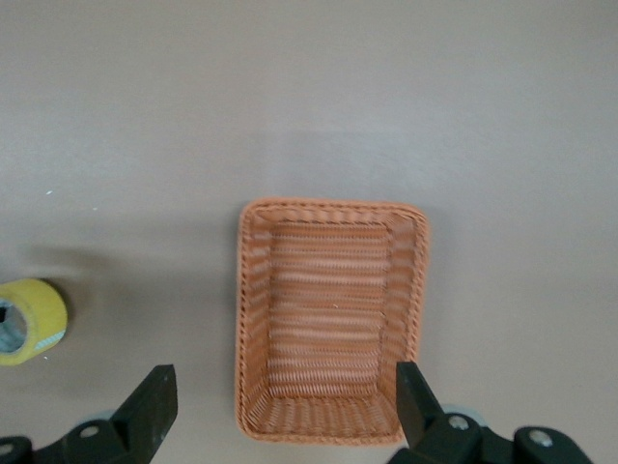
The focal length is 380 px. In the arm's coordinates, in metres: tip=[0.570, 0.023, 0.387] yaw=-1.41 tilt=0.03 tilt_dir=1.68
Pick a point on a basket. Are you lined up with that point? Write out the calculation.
Basket: at (331, 271)
Where the gripper would land: (310, 245)
Offset right in the image ≈ 0.030 m
Offset up in the image ≈ -0.037 m
Image right, in the arm's axes = (cos(yaw), sin(yaw)) = (cos(-1.41), sin(-1.41)) = (0.160, -0.987)
Image up, in the arm's axes = (-sin(yaw), cos(yaw)) = (0.987, 0.160)
Move = offset right · image right + offset up · image up = 0.030 · (0.160, -0.987) + (-0.037) · (0.987, 0.160) = (-0.032, -0.036) m
New position = tip + move = (0.570, 0.023) + (-0.032, -0.036) = (0.538, -0.013) m
Length of the move = √((-0.032)² + (-0.036)²) = 0.048 m
Lined up (within 0.02 m)? 0.048 ≥ 0.02, so no
